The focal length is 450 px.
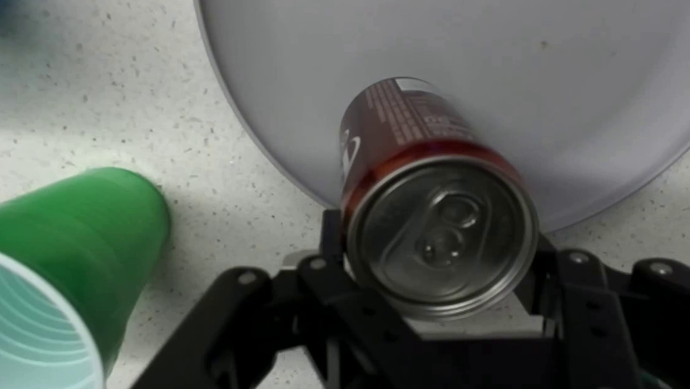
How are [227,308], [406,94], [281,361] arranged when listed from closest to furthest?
[227,308]
[406,94]
[281,361]

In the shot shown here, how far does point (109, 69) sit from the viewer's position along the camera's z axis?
224 mm

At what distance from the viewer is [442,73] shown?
0.751 feet

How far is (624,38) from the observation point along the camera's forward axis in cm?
22.7

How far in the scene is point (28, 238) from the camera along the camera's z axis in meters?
0.143

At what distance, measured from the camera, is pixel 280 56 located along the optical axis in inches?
8.71

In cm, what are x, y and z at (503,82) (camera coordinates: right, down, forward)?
(8.0, -5.7, 23.2)

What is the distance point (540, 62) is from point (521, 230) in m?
0.130

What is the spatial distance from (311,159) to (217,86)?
0.198 feet

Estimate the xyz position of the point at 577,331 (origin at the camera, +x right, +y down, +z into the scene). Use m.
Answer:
(0.046, 0.027, 0.091)

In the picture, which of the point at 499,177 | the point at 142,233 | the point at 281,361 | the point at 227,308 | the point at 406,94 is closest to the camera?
the point at 227,308

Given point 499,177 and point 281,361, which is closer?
point 499,177

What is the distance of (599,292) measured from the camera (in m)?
0.104

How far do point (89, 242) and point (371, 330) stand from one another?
0.414 ft

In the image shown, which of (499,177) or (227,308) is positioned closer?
(227,308)

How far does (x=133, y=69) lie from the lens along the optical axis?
224mm

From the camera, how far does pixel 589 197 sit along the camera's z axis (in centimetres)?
25.3

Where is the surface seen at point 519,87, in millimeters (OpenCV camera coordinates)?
(89, -55, 233)

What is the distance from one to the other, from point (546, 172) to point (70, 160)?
256mm

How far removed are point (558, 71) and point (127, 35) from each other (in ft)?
0.703

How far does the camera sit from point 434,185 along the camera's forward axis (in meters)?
0.128

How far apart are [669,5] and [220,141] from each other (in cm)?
23.2

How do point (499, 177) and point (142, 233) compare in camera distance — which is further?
point (142, 233)
